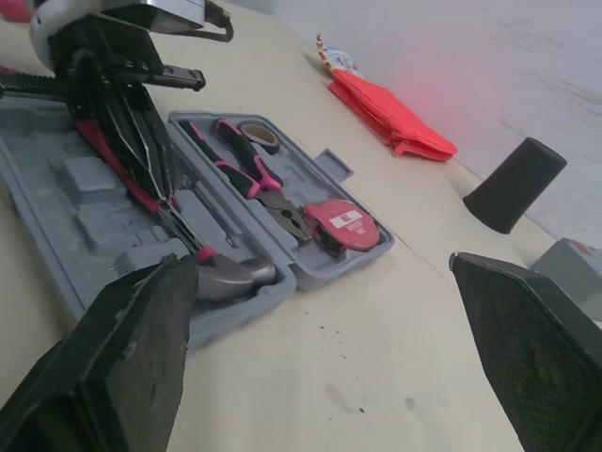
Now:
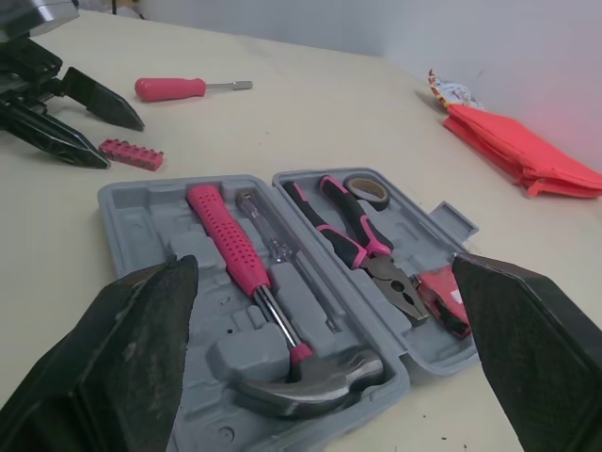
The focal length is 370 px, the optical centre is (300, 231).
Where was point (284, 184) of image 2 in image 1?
[181, 122]
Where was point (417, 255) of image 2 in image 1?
[303, 191]
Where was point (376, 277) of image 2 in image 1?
[268, 206]
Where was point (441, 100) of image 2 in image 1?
[327, 65]
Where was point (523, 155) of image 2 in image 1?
[392, 120]
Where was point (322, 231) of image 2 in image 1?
[219, 166]
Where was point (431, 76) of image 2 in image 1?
[319, 41]
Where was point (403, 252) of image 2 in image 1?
[292, 189]
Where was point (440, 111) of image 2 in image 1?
[326, 75]
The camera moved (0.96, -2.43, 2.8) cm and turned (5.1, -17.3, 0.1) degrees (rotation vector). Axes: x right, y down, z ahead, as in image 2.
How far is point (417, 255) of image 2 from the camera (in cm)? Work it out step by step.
Same point in image 1: (303, 191)
Lens distortion: small
Corrected for the turn = (303, 191) rotated by (-5.1, 17.3, -0.1) degrees = (418, 223)
Parallax in y = 223 - 255 = -32 px
Pixels from centre = 223 - 231 = -8 px
Depth = (focal length × move down - pixels from centre × move ahead) / parallax = (370 × (-2.43) - (-8) × 2.8) / (-32) = (-899.1 - (-22.4)) / (-32) = -876.7 / (-32) = 27.4 cm
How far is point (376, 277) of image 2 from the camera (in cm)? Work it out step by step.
Same point in image 1: (268, 206)
Lens distortion: small
Corrected for the turn = (268, 206) rotated by (-5.1, 17.3, -0.1) degrees = (381, 239)
Parallax in y = 239 - 277 = -38 px
Pixels from centre = 239 - 231 = 8 px
Depth = (focal length × move down - pixels from centre × move ahead) / parallax = (370 × (-2.43) - 8 × 2.8) / (-38) = (-899.1 - 22.4) / (-38) = -921.5 / (-38) = 24.2 cm
